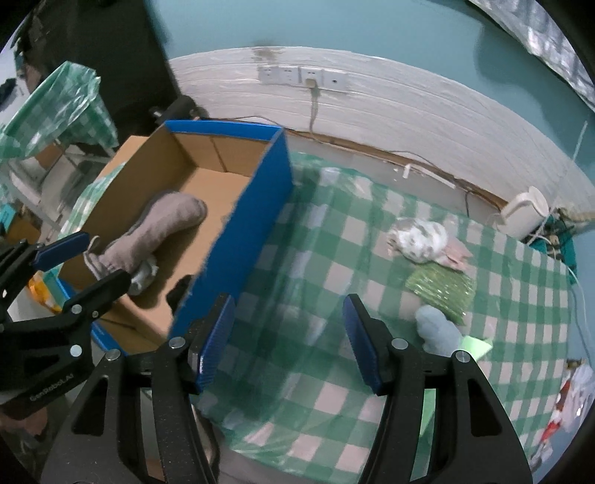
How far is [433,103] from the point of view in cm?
52.8

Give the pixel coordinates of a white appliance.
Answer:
(524, 216)

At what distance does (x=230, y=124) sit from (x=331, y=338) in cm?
29.1

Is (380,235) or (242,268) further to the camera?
(380,235)

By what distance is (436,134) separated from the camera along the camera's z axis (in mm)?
616

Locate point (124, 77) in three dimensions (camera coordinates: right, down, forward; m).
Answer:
(-0.679, -0.679, 0.585)

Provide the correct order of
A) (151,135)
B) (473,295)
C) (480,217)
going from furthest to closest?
(480,217), (151,135), (473,295)

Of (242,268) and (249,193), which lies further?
(242,268)

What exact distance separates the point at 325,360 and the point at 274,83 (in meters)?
0.89

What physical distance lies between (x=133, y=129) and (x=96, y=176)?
525mm

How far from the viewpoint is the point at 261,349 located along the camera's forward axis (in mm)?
236

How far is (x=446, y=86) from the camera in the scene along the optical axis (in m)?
0.45

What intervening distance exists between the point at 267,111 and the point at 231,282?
87.7cm

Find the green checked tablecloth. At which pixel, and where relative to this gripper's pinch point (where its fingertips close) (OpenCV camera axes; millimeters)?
(334, 268), offset (56, -4, 141)

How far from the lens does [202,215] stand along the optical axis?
331 millimetres

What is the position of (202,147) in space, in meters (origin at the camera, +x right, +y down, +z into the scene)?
(-0.139, -0.153, 0.334)

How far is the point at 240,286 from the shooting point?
0.27 metres

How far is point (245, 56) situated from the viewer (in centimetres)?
64.5

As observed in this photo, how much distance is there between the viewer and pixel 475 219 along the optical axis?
2.185 ft
